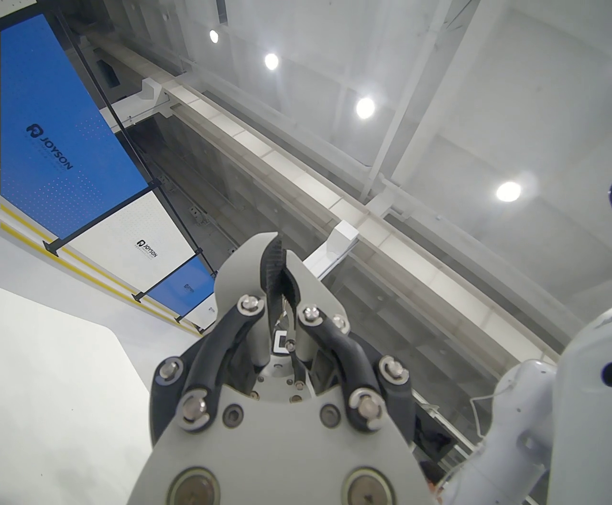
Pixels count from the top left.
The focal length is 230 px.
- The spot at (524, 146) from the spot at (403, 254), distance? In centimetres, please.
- approx 343.0 centimetres
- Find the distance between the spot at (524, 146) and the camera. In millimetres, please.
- It's roughly 3994 millimetres from the lens.
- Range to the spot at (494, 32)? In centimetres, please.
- Depth: 329.6 centimetres.
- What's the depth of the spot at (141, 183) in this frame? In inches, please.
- About 86.0 inches from the camera.
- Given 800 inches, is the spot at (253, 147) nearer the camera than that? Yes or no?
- yes
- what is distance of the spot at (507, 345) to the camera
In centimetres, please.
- Somewhere near 532.6 centimetres.
